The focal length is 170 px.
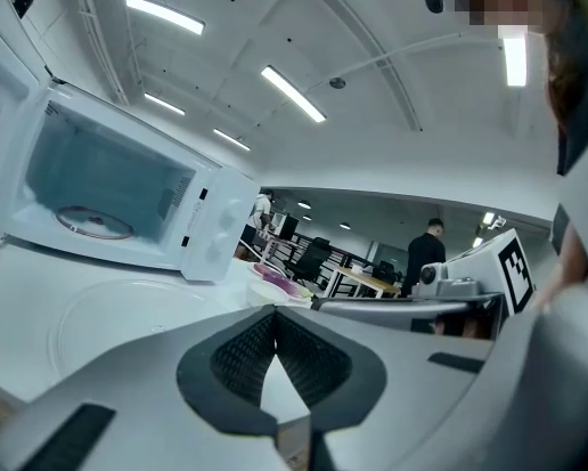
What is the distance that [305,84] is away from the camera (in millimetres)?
2415

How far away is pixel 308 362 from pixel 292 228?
3.065 metres

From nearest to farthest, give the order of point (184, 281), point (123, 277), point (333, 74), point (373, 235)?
point (123, 277), point (184, 281), point (333, 74), point (373, 235)

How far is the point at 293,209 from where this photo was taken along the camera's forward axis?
5161 mm

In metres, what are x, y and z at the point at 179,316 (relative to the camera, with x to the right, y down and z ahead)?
(-0.167, 0.126, 0.214)

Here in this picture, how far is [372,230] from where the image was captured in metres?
4.339

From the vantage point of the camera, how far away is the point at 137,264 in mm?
231

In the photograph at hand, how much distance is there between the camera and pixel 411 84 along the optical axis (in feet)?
5.310

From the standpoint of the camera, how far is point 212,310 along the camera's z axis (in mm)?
271

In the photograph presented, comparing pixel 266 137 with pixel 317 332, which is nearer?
pixel 317 332

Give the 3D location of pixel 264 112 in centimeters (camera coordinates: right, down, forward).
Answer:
(-64.1, -292.6, 343.8)

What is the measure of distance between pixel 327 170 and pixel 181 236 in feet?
11.495

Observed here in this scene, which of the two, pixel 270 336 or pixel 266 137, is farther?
pixel 266 137

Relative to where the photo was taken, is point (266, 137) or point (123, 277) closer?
point (123, 277)

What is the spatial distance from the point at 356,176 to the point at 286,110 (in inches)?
81.23

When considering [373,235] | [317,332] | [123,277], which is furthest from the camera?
[373,235]

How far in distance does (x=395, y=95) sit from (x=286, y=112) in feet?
7.391

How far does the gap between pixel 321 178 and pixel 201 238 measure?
11.404 ft

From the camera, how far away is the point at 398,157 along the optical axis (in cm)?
248.0

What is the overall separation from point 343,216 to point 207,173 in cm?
475.6

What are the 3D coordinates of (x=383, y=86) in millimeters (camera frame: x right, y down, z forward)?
(1408, -2172, 1894)

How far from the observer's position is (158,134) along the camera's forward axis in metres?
0.193

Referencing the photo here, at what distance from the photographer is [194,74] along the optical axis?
249.3 cm
